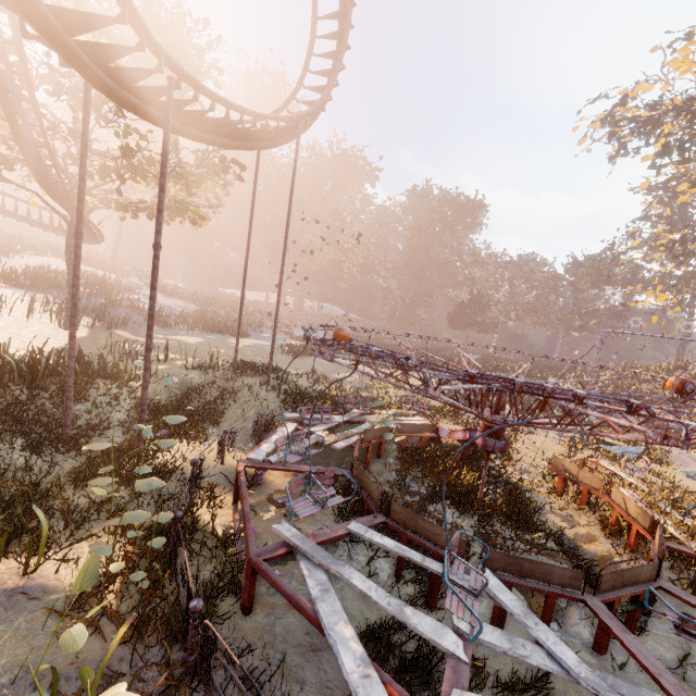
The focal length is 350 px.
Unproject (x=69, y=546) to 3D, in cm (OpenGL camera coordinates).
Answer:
(-493, -350, -614)

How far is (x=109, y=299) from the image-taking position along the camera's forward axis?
28141 millimetres

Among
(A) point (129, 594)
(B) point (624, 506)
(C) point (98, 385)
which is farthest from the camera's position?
(C) point (98, 385)

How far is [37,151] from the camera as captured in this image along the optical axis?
15.2 meters

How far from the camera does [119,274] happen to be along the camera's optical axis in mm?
42938

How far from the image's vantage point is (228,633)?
497 cm

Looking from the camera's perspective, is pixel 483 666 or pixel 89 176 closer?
pixel 483 666

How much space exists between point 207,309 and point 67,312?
2510 centimetres

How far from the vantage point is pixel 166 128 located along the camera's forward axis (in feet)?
27.5

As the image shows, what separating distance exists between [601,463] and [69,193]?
83.0 ft

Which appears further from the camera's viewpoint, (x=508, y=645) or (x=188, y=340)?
(x=188, y=340)

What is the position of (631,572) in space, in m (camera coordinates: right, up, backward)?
(4.67, -3.70, -5.73)

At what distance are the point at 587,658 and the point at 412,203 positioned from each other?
82.0 m

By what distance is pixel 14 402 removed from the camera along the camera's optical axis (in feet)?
31.3

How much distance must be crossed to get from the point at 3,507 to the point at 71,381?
3.40 m

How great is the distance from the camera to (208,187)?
25984mm

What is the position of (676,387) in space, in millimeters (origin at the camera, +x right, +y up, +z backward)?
(7622, -920, -8062)

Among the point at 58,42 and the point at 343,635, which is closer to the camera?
the point at 343,635

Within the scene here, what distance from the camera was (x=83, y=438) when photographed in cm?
994

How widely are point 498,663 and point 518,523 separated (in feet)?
10.9

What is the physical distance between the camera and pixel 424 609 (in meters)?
6.25

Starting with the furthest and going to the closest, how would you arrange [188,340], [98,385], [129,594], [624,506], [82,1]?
[188,340] > [82,1] > [98,385] > [624,506] > [129,594]

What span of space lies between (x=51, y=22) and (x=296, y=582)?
1014 cm
